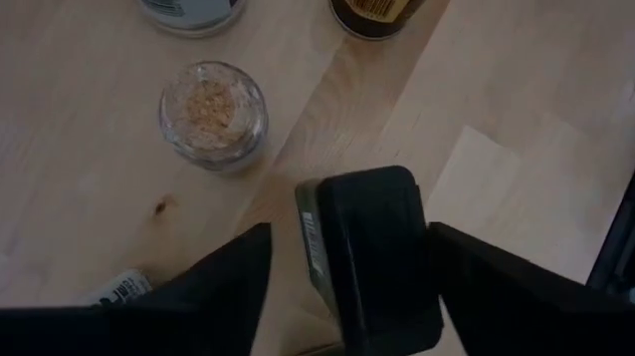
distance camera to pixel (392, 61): 7 inches
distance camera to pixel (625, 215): 8 inches
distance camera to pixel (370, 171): 4 inches
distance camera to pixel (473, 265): 3 inches
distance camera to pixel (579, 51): 8 inches
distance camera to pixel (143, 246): 6 inches
